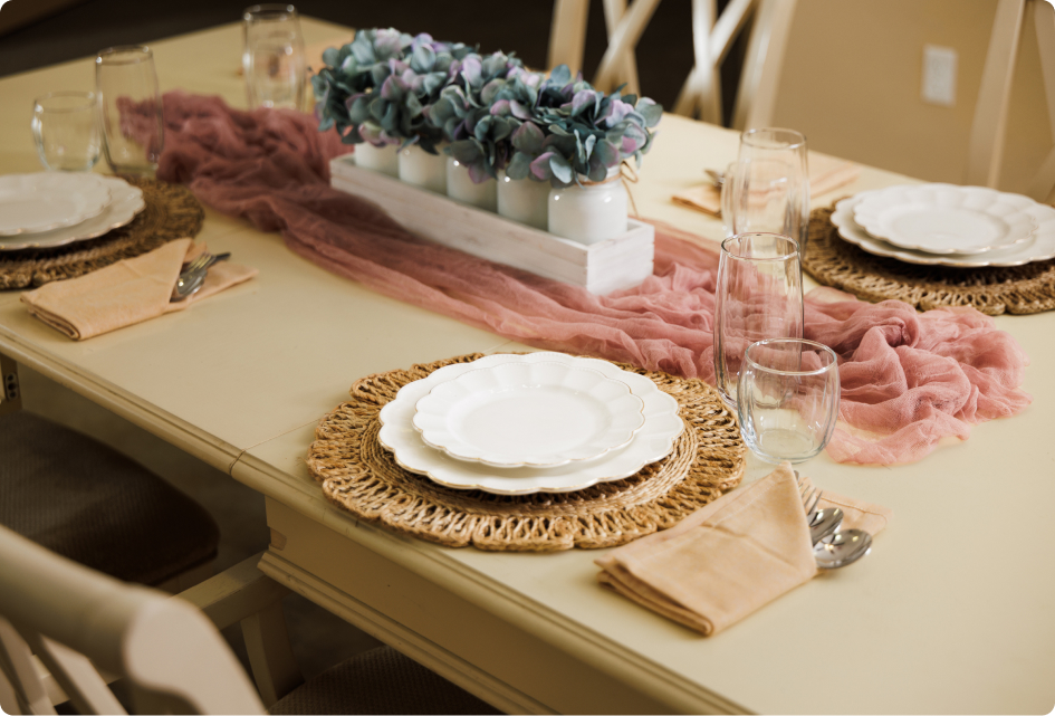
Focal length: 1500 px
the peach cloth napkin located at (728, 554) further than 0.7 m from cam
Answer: yes
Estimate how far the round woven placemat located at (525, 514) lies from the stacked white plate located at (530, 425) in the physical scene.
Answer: 0.11 m
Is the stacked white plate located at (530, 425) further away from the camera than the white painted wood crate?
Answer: no
